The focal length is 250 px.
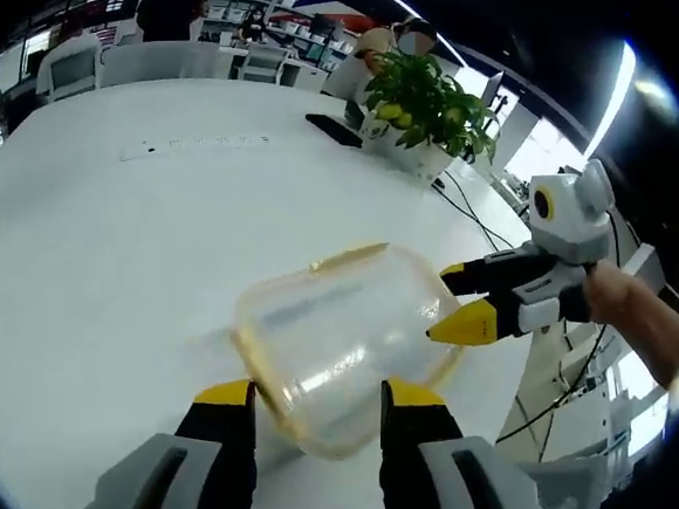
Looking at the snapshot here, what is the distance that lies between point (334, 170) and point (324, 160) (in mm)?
32

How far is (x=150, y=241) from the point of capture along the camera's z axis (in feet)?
0.603

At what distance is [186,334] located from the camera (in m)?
0.153

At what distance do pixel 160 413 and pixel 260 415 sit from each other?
2.84 inches

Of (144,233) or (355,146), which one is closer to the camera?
(144,233)

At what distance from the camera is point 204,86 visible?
1.794 feet

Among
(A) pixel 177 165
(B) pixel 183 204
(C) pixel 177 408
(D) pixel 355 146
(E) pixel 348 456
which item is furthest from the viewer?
(D) pixel 355 146

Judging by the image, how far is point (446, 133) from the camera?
52.1cm

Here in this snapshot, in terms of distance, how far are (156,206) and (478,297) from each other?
0.480 meters

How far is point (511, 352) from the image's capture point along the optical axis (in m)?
0.327

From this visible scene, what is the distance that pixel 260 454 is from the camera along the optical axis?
0.395 ft

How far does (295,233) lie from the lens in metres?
0.277

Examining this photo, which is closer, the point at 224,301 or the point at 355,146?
the point at 224,301

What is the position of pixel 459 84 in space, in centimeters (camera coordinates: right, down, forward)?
(30.6, -42.5, 45.6)

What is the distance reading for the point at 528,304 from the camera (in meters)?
0.124

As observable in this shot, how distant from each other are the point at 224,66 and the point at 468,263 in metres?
2.970

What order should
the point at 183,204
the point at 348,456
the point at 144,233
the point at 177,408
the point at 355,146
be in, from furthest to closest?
the point at 355,146, the point at 183,204, the point at 144,233, the point at 348,456, the point at 177,408

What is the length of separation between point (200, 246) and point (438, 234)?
1.329ft

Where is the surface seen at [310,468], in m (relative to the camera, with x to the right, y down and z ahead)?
(-0.017, 0.152, 0.127)

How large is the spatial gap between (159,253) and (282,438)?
0.187 meters

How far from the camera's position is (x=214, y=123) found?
38.7cm

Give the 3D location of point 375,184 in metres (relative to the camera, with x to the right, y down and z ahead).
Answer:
(0.070, -0.137, 0.467)

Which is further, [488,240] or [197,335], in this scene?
[488,240]
